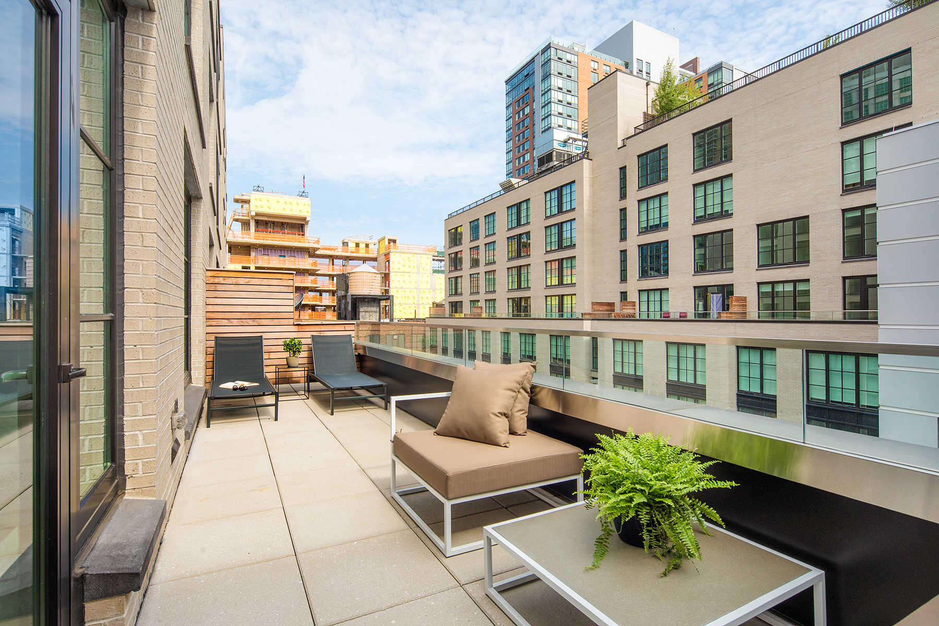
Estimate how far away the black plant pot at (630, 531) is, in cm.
171.9
